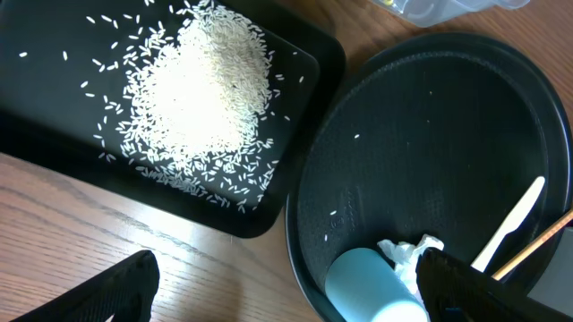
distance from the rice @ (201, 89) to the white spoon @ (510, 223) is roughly 39.2cm
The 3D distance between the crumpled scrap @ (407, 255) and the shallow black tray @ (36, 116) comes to 36.9cm.
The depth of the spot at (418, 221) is 33.1cm.
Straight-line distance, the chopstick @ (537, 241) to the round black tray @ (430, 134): 20.7cm.
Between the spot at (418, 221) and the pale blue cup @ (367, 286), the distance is 12.0cm.
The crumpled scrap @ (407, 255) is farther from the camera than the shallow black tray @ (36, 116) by 8.0cm.
